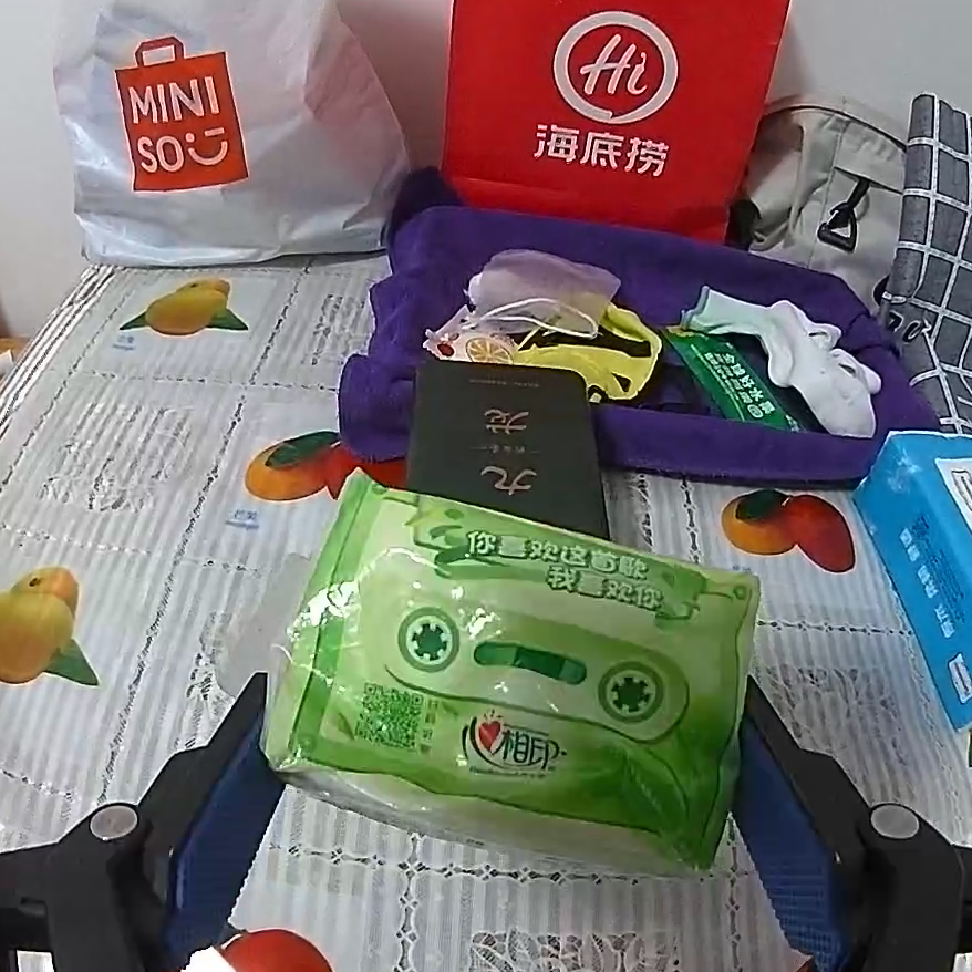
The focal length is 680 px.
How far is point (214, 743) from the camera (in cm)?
9.0
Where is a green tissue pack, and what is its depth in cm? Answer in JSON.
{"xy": [515, 670], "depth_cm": 9.9}
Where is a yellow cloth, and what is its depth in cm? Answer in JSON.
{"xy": [603, 349], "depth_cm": 38.6}
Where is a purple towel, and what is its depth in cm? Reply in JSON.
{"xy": [736, 448], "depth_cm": 34.3}
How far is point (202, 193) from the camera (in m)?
0.370
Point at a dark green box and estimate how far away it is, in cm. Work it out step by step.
Location: (509, 448)
Opposite edges: (409, 437), (598, 456)
Size in the image = sqrt((598 - 409)^2 + (456 - 437)^2) = 190 px
Physical size: about 7.8 cm
Distance = focal length * physical size / size in the image = 680 * 7.8 / 190 = 27.9 cm
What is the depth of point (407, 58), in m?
0.469
